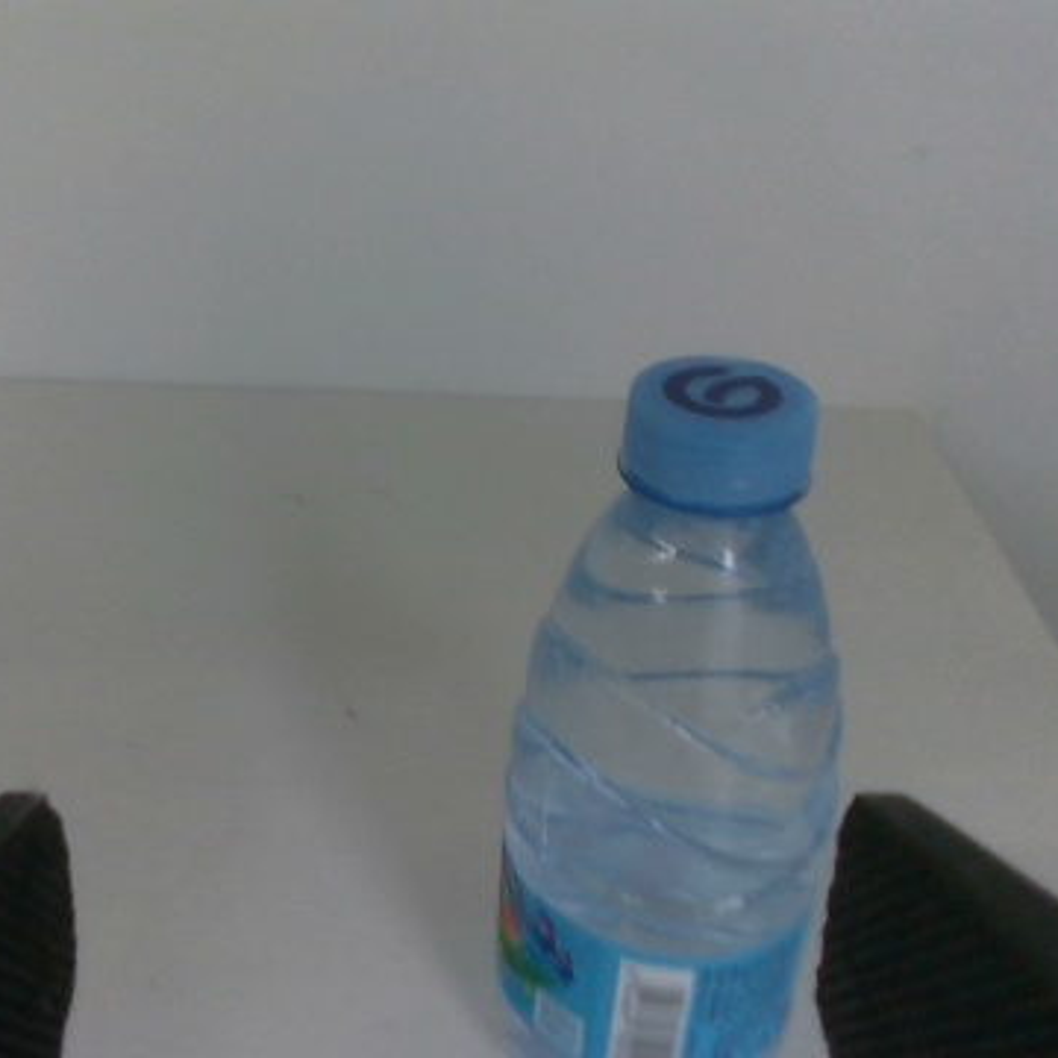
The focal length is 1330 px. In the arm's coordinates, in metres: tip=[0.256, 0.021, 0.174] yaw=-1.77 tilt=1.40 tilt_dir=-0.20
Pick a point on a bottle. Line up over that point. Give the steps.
Bottle: at (674, 803)
Where the gripper would land: below the picture
Gap right in the picture: about 0.044 m
Gap up in the picture: about 0.090 m
Picture right, in the arm's axes = (cos(yaw), sin(yaw)) = (cos(-1.77), sin(-1.77)) = (-0.198, -0.980)
Picture up, in the arm's axes = (-sin(yaw), cos(yaw)) = (0.980, -0.198)
Move = gap right * picture right + gap up * picture up = 0.044 * (-0.198, -0.980) + 0.090 * (0.980, -0.198) = (0.079, -0.061) m
Goal = tip + move = (0.256, 0.021) + (0.079, -0.061) = (0.335, -0.040) m
Length of the move = sqrt(0.079^2 + (-0.061)^2) = 0.100 m
Lined up before moving (within 0.02 m)? 0.100 >= 0.02, so no
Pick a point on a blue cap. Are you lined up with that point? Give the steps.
Blue cap: at (721, 412)
Where the gripper would land: below the picture
Gap right in the picture: about 0.044 m
Gap up in the picture: about 0.100 m
Picture right, in the arm's axes = (cos(yaw), sin(yaw)) = (cos(-1.77), sin(-1.77)) = (-0.198, -0.980)
Picture up, in the arm's axes = (-sin(yaw), cos(yaw)) = (0.980, -0.198)
Move = gap right * picture right + gap up * picture up = 0.044 * (-0.198, -0.980) + 0.100 * (0.980, -0.198) = (0.089, -0.063) m
Goal = tip + move = (0.256, 0.021) + (0.089, -0.063) = (0.345, -0.042) m
Length of the move = sqrt(0.089^2 + (-0.063)^2) = 0.109 m
Lined up (within 0.02 m)? 0.109 >= 0.02, so no
